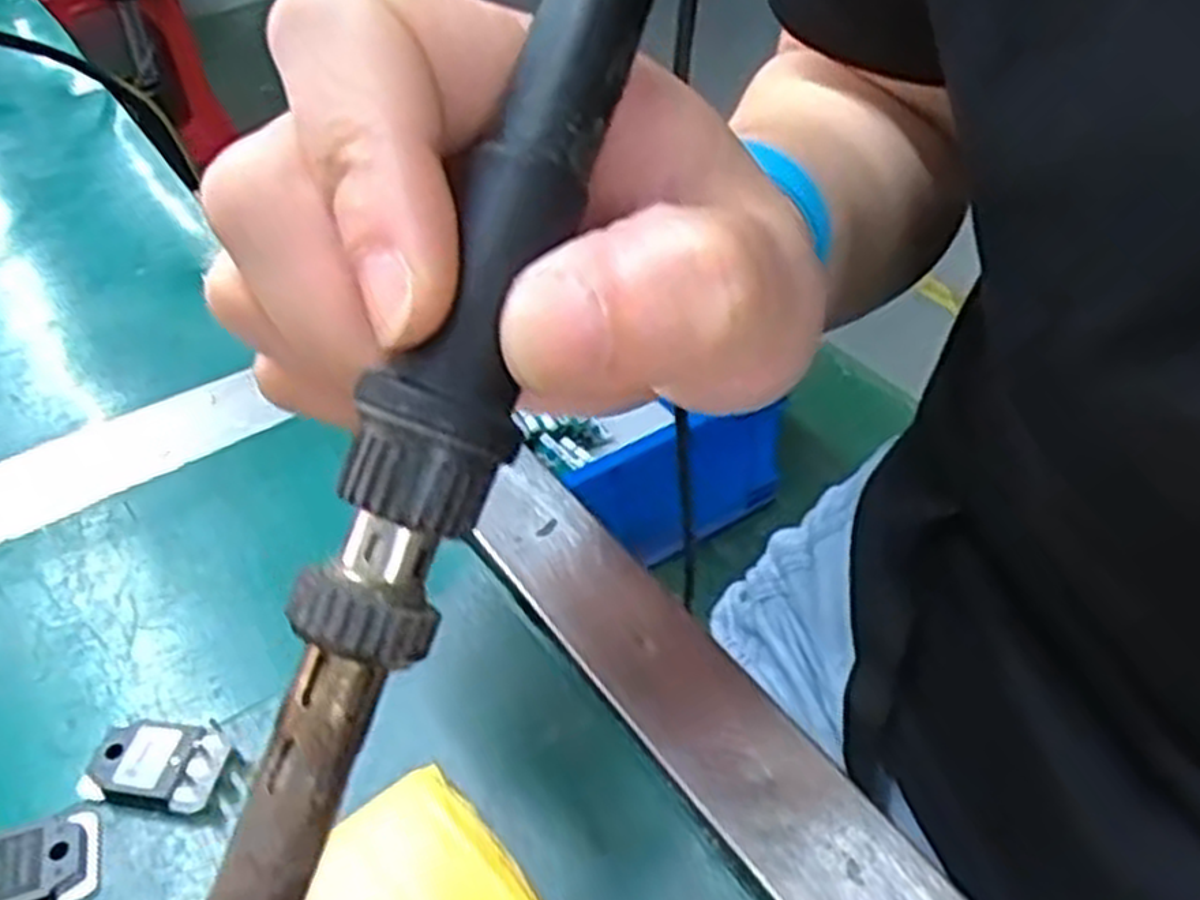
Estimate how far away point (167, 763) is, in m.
0.20
